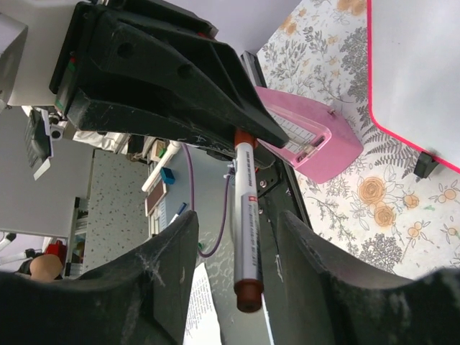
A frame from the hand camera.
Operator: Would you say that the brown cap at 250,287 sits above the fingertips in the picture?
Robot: No.
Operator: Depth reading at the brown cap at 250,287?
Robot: About 106 mm.
